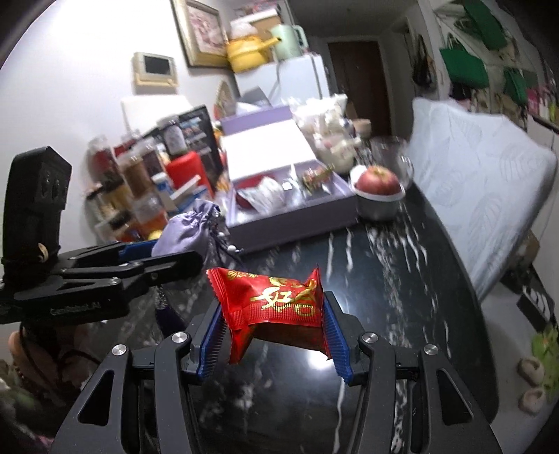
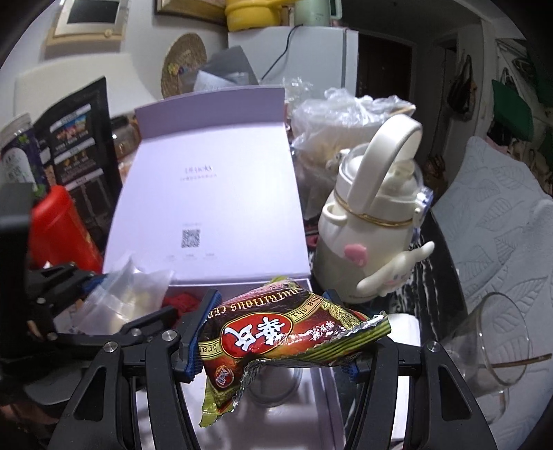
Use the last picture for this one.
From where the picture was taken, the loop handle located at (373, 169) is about 5 inches away.
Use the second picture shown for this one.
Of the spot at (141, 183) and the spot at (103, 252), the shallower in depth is the spot at (141, 183).
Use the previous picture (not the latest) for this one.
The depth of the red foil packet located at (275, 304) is 4 inches.
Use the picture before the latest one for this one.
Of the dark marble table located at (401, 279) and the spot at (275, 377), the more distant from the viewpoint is the dark marble table located at (401, 279).
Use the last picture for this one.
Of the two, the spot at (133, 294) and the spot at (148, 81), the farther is the spot at (148, 81).
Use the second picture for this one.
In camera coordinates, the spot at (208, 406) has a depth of 3 inches.
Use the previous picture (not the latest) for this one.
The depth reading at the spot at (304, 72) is 35 inches.
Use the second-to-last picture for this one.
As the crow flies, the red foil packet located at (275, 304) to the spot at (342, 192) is 14 inches.
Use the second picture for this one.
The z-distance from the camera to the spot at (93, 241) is 10 inches.
